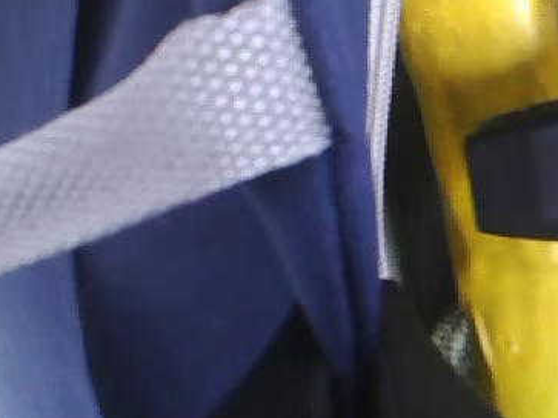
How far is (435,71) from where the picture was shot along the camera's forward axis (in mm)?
141

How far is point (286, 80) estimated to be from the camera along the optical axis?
92 millimetres

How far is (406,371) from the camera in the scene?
8.9 centimetres

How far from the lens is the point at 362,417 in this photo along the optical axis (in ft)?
0.32

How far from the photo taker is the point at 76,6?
0.13 metres

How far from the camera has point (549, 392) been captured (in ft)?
0.49

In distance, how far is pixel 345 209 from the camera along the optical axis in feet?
0.31

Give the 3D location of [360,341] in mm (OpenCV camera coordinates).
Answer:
(11, 18, 101)

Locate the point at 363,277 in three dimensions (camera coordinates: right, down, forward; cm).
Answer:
(1.1, 0.9, 9.8)

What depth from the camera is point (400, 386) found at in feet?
0.28

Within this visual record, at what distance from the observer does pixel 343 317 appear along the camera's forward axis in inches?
3.87

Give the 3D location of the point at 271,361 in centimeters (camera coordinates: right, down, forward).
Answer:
(-0.1, 1.8, 9.1)
